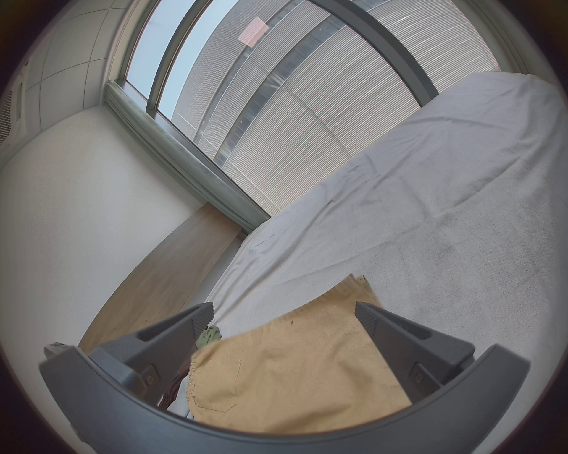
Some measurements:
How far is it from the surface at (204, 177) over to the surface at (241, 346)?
1.161 meters.
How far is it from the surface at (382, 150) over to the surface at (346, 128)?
0.384 meters.
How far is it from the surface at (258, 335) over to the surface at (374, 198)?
0.401 meters.
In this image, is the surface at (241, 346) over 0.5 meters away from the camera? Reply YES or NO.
NO.
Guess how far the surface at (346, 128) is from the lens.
0.755 meters.
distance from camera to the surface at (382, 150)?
0.490 meters.
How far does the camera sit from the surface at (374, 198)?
0.340 meters.
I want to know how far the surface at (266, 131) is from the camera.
0.926 meters.
